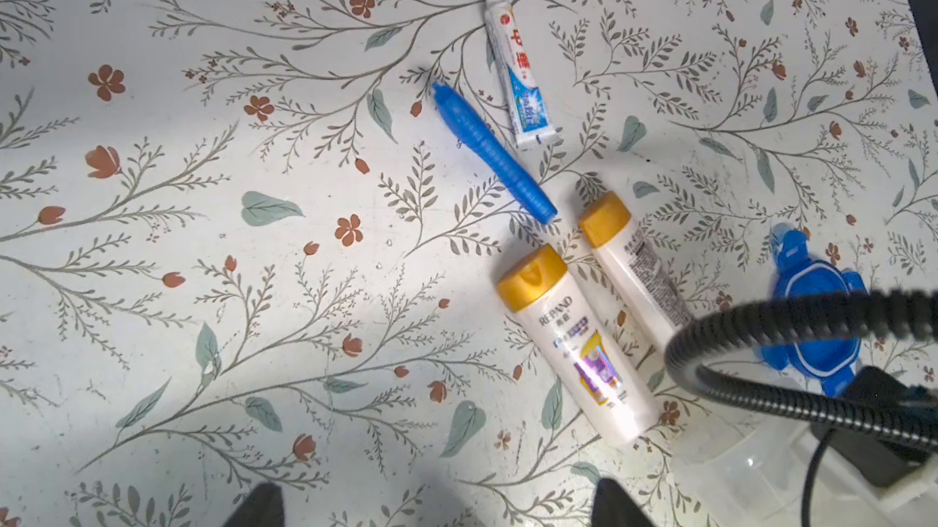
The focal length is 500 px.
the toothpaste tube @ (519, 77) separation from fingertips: 26.9 cm.
